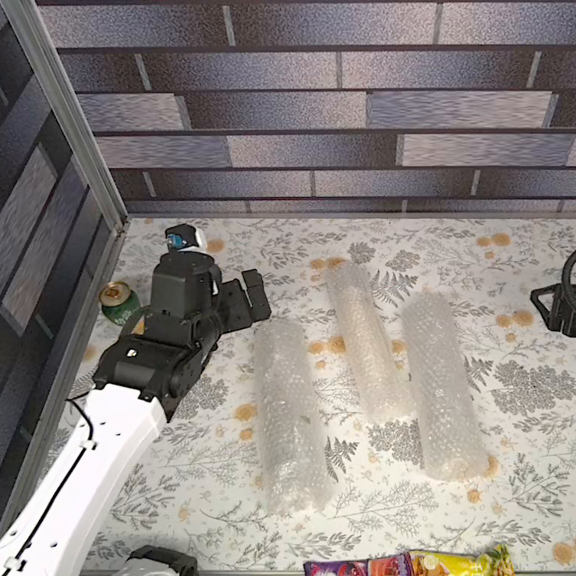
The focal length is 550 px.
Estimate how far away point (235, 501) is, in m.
0.85
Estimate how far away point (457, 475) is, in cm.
86.0
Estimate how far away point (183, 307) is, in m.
0.57
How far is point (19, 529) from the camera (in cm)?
42.3
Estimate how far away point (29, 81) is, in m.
0.96
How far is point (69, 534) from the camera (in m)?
0.42
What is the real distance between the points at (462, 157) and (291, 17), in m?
0.44
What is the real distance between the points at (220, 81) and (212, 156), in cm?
18.1
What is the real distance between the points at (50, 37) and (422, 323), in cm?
81.1
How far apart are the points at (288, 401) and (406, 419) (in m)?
0.21
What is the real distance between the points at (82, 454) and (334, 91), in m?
0.78
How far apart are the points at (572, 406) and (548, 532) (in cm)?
22.1
